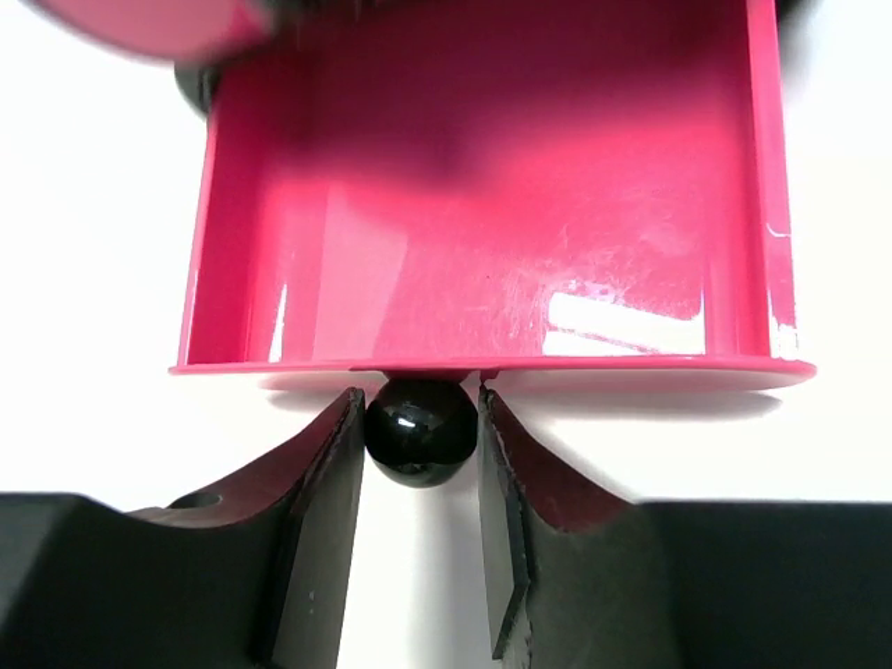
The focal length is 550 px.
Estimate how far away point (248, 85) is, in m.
0.200
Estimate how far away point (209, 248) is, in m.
0.184
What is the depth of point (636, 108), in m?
0.156
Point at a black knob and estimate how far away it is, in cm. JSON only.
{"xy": [420, 418], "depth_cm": 13.4}
